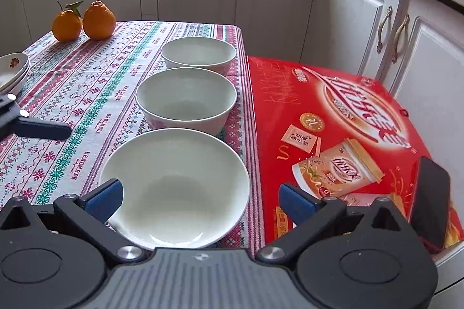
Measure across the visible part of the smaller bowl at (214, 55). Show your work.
True span ~ 10.9 cm
Opposite edges: (160, 50), (233, 58)
Apparent span = sqrt((233 - 160)**2 + (58 - 50)**2) = 73 px
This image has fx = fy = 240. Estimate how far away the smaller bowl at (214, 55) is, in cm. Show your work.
Depth = focal length * true span / apparent span = 240 * 10.9 / 73 = 35.8 cm
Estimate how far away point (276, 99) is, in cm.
36.5
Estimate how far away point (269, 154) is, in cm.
28.2
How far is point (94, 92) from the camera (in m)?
0.35
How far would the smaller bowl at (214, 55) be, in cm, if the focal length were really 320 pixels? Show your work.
Depth = focal length * true span / apparent span = 320 * 10.9 / 73 = 47.8 cm
